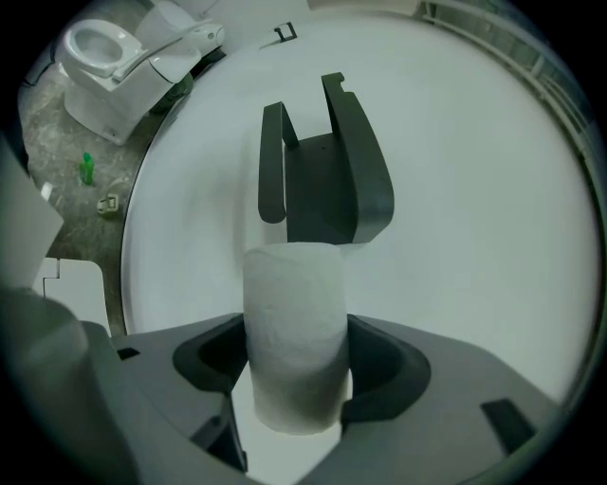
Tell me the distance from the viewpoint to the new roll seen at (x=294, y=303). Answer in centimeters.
6.7 centimetres
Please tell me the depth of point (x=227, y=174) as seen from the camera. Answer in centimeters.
25.3 centimetres
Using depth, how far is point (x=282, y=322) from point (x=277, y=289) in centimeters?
1.7 centimetres
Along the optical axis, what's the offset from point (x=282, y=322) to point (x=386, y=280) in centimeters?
8.5 centimetres
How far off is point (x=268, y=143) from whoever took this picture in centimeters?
11.9 centimetres
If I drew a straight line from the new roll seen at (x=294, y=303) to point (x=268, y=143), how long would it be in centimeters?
13.9 centimetres
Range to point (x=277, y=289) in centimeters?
6.8 centimetres
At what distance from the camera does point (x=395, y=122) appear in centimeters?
17.1 centimetres
